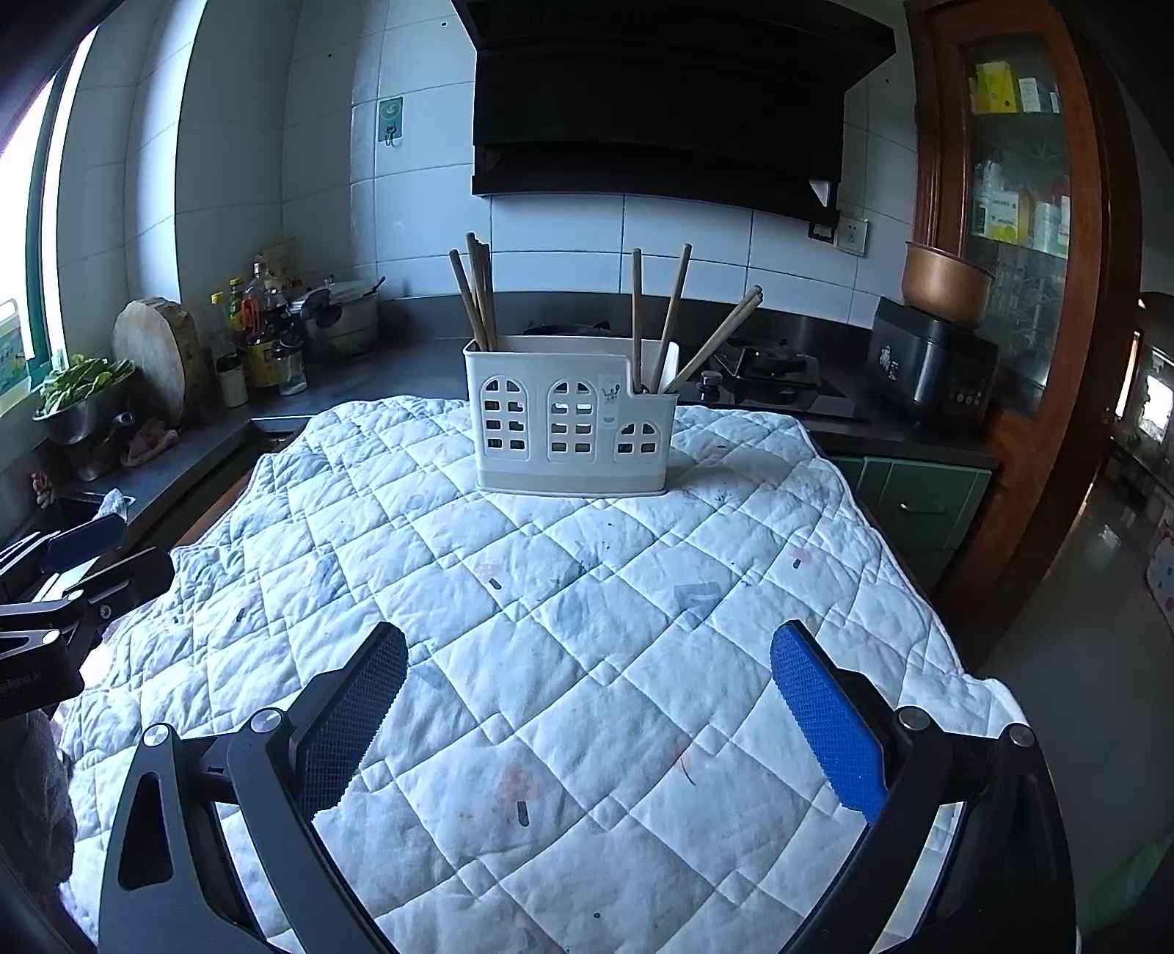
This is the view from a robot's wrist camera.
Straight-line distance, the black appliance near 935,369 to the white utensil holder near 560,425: 795mm.
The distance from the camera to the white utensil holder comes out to 412mm.
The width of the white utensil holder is 186mm.
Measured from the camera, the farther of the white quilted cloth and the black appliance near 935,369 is the black appliance.
